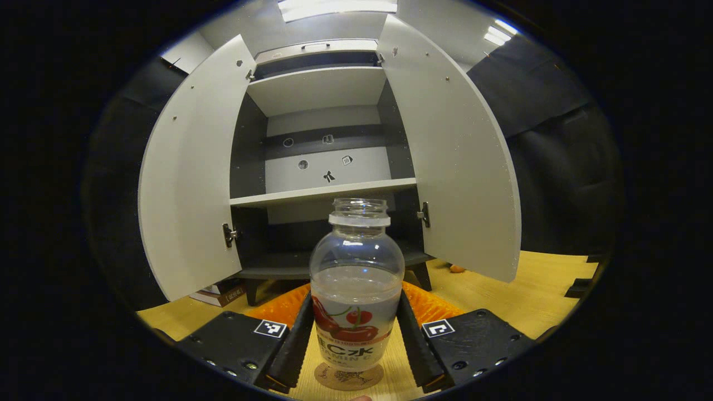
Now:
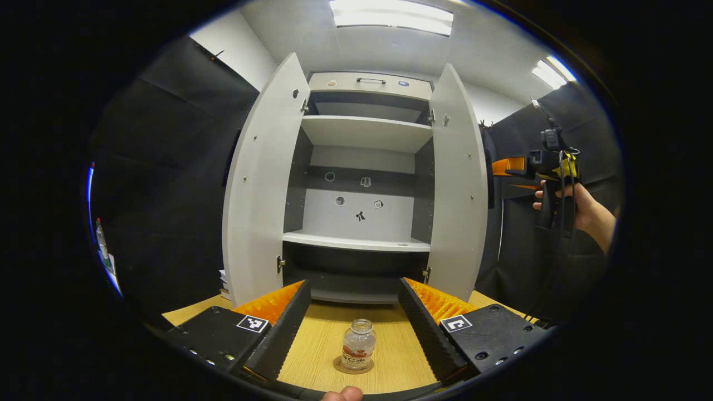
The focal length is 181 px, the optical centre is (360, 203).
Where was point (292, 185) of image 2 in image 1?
[241, 151]
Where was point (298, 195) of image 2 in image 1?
[255, 166]
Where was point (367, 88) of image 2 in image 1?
[311, 51]
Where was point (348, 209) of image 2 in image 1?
[313, 172]
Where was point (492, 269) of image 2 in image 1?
hidden
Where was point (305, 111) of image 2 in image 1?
[251, 79]
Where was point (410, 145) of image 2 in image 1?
[367, 94]
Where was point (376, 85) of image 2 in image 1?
[321, 47]
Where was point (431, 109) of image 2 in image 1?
[379, 54]
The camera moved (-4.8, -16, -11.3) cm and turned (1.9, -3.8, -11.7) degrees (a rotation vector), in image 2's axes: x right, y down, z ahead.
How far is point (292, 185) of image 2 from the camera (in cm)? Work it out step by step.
Same point in image 1: (241, 151)
Lens distortion: too large to triangulate
Estimated depth ≈ 55.8 cm
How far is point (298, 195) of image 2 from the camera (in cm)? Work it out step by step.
Same point in image 1: (255, 166)
Lens distortion: too large to triangulate
Estimated depth ≈ 64.7 cm
